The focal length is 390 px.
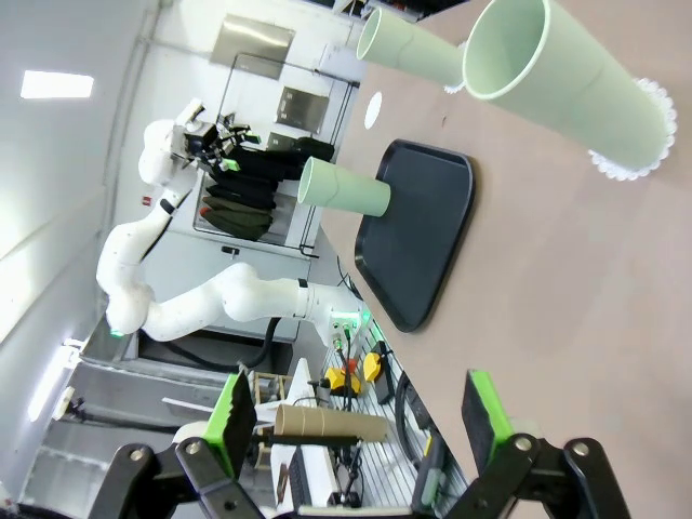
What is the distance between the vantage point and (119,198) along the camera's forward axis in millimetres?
3842

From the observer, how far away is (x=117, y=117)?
3.301 m

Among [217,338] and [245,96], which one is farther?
[217,338]

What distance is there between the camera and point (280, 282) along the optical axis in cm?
105.1

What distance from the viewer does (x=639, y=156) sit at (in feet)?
0.759

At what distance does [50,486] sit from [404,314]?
317.0 centimetres

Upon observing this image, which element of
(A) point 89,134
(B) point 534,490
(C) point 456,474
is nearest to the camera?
(B) point 534,490

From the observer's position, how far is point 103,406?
292.8 centimetres

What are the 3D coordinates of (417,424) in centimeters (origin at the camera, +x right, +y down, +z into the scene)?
(13.8, 30.3, 73.1)

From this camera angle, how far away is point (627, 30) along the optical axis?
0.820 feet

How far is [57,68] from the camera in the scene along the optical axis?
6.253ft

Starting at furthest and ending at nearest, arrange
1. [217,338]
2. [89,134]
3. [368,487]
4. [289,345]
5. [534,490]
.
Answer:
[217,338] → [289,345] → [89,134] → [368,487] → [534,490]

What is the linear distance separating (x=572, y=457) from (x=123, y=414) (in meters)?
3.781

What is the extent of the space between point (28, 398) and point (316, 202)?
3136mm

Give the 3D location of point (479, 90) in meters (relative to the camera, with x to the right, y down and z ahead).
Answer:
(0.086, -0.120, 0.228)

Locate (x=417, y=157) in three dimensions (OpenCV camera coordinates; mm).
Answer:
(118, -194, 636)

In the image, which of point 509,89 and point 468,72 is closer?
point 509,89

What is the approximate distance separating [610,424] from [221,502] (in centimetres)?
29.1

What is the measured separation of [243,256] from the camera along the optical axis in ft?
14.676

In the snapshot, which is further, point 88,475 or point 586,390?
point 88,475

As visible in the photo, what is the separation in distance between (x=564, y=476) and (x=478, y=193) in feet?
1.393

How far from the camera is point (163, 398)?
3305mm

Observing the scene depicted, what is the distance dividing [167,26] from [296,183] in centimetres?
237.3
